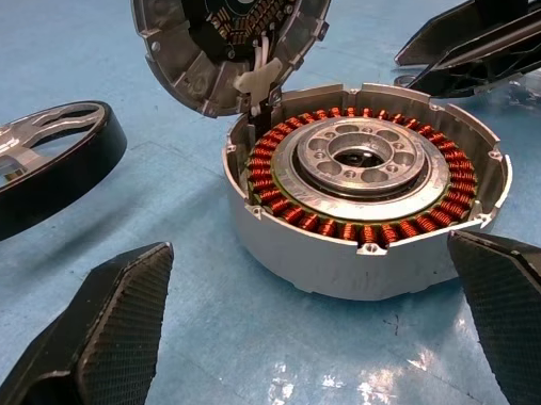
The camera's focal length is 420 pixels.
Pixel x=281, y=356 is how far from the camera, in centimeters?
12.8 cm
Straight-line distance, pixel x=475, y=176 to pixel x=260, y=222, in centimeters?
7.8 cm
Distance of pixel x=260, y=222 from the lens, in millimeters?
128 mm
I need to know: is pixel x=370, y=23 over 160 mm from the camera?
yes
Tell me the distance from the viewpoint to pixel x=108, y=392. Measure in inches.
2.7 in
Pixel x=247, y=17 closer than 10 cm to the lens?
no
